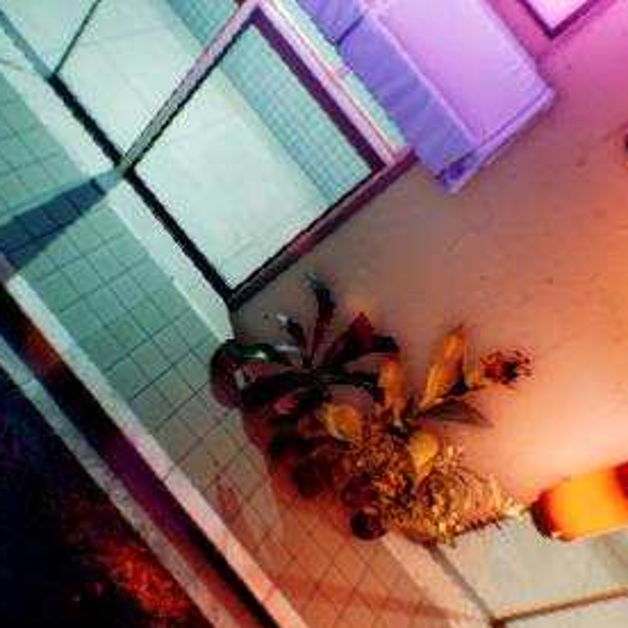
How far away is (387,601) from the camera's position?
7.26m

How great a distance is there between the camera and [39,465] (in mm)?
5660

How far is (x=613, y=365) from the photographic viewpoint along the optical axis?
6.14 m

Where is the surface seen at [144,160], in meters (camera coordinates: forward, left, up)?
(8.00, 1.93, 1.71)

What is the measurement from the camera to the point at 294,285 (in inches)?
281

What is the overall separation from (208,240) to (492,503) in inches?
158

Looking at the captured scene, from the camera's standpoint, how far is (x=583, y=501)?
587cm

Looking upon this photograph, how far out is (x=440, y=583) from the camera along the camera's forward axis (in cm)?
791

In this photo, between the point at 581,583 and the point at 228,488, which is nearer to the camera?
the point at 228,488

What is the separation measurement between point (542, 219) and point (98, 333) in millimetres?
3840

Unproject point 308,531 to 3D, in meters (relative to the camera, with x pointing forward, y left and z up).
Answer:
(7.00, 0.09, -2.10)

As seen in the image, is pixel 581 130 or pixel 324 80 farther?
pixel 324 80

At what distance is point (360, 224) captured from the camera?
6.55 metres

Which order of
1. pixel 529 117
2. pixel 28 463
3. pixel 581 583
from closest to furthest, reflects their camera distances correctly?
pixel 529 117
pixel 28 463
pixel 581 583

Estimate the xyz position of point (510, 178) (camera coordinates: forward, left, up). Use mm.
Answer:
(5848, -1468, 1029)

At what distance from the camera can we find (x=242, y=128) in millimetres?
9612

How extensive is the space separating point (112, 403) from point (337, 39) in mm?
3453

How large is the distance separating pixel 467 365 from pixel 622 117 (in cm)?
238

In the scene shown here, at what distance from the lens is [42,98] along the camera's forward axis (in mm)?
7380

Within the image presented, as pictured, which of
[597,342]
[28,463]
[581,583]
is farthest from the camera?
[581,583]

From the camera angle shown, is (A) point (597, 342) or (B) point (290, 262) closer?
(A) point (597, 342)

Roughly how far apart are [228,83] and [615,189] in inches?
233

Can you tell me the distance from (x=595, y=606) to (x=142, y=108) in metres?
8.35
